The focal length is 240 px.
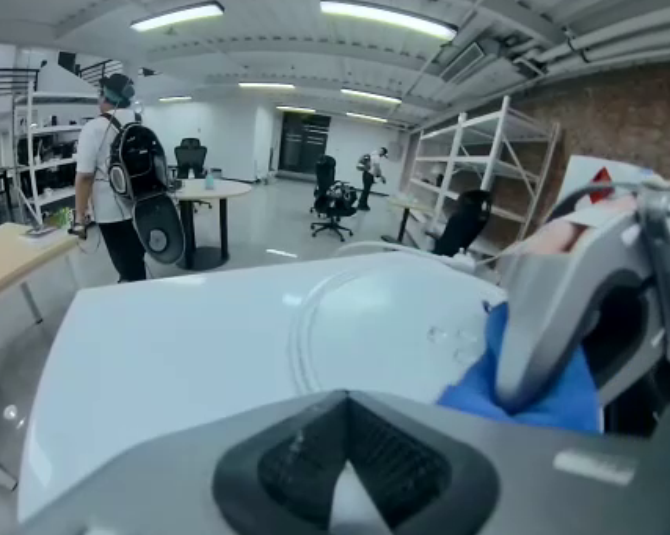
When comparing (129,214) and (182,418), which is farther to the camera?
(129,214)

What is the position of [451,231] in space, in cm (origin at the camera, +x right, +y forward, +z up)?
(66.7, 126.8, 21.1)

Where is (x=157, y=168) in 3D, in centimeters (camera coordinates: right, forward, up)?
(-105.9, 115.8, 60.0)

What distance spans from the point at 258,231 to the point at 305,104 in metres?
3.359

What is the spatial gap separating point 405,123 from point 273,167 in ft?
10.030

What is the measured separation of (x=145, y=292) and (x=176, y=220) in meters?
1.442

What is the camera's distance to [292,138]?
15.850 feet

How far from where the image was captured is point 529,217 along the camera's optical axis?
1.664 meters

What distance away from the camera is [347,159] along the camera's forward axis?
4.883 meters

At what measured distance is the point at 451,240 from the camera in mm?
1294

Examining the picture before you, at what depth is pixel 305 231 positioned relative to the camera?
3.222 meters

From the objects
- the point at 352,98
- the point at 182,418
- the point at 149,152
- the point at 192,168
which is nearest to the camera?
the point at 182,418

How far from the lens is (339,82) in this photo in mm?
4031

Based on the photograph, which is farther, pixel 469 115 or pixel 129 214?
pixel 469 115

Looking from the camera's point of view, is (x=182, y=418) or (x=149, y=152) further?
(x=149, y=152)

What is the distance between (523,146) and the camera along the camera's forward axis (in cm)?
198.0

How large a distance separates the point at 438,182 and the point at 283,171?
3494 millimetres

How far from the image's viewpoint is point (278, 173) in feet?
17.071

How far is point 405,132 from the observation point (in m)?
4.535

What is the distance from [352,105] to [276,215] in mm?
2983

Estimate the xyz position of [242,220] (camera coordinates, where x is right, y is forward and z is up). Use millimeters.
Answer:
(-1357, 3291, 699)

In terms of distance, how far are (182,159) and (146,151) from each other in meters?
2.541

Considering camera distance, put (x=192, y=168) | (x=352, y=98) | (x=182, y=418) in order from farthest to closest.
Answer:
(x=352, y=98) > (x=192, y=168) > (x=182, y=418)
